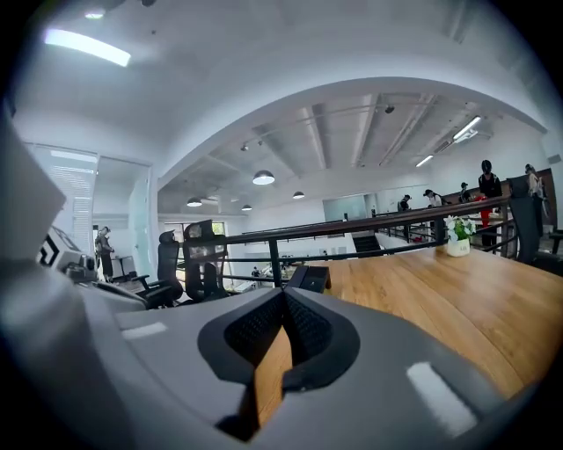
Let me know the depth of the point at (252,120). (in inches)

Estimated at 48.1 in.

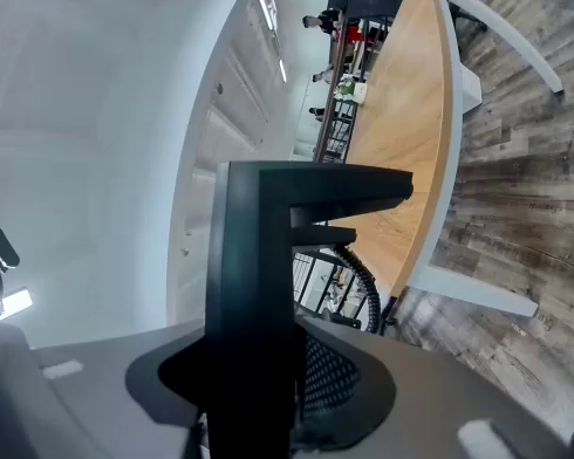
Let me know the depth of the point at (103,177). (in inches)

Estimated at 56.9 in.

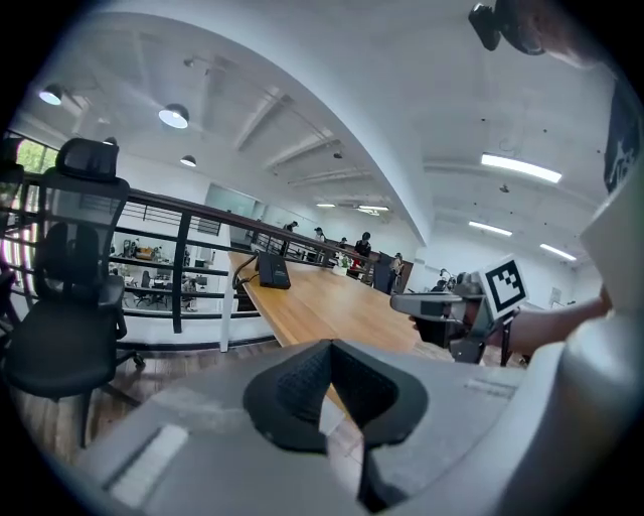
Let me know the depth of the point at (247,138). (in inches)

Estimated at 158.3 in.

